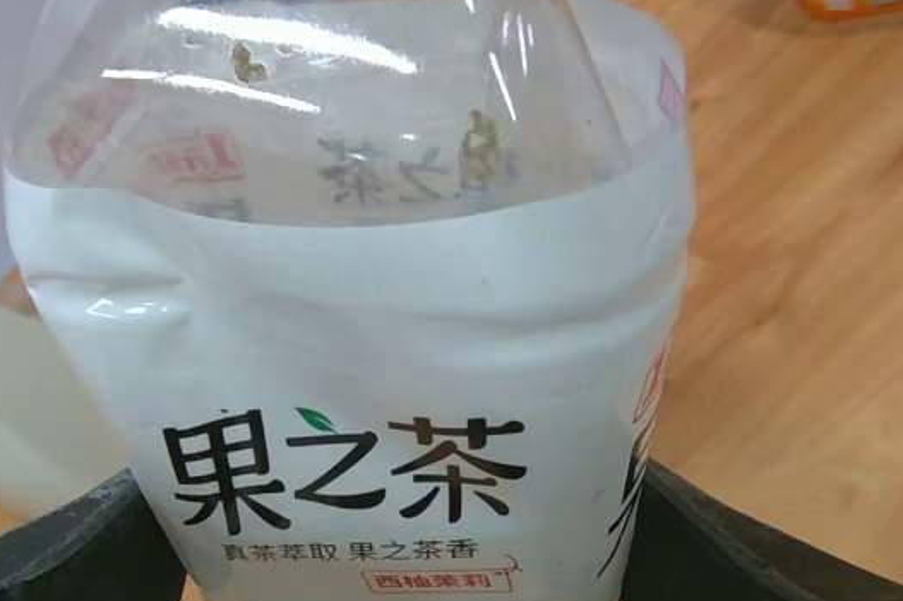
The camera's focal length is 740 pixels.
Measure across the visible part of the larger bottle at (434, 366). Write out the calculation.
Physical span ≈ 6.9 cm
Edge pixels: (77, 366), (663, 366)
Apparent span = 663 − 77 = 586 px
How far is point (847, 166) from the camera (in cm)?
37.4
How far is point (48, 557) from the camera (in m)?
0.09
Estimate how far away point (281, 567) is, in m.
0.11
